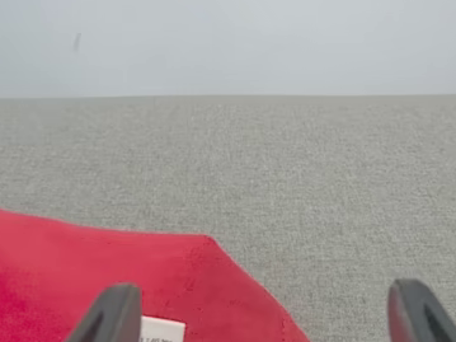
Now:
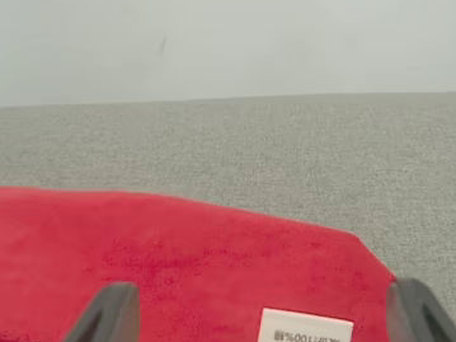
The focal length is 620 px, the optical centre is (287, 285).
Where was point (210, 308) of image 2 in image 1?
[55, 304]
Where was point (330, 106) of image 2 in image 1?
[232, 106]
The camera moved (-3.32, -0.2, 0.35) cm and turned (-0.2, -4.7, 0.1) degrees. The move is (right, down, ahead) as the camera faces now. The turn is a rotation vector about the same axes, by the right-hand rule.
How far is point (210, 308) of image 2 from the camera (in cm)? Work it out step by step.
Same point in image 1: (55, 304)
Lens distortion: small
Without the rotation = (55, 304) rotated by (0.2, 4.7, -0.1) degrees = (111, 302)
Disparity in x = 111 - 210 = -99 px
Pixels from centre = 111 - 287 = -176 px
Depth = (focal length * move right - pixels from centre * move ahead) / disparity = (620 * (-3.32) - (-176) * 0.35) / (-99) = (-2058.4 - (-61.6)) / (-99) = -1996.8 / (-99) = 20.2 cm
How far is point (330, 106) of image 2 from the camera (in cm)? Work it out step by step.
Same point in image 1: (232, 106)
Lens distortion: small
Without the rotation = (232, 106) rotated by (0.2, 4.7, -0.1) degrees = (283, 104)
Disparity in x = 283 - 330 = -47 px
Pixels from centre = 283 - 287 = -4 px
Depth = (focal length * move right - pixels from centre * move ahead) / disparity = (620 * (-3.32) - (-4) * 0.35) / (-47) = (-2058.4 - (-1.4)) / (-47) = -2057 / (-47) = 43.8 cm
